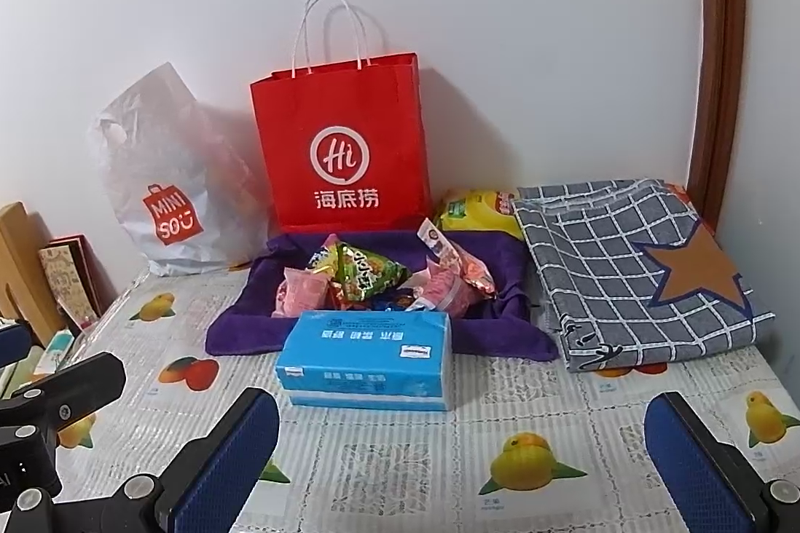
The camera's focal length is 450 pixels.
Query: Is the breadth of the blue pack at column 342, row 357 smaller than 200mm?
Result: yes
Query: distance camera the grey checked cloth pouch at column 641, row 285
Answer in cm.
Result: 51.6cm
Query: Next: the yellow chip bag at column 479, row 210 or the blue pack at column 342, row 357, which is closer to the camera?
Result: the blue pack
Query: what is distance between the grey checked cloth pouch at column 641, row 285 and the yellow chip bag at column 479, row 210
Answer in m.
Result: 0.262m
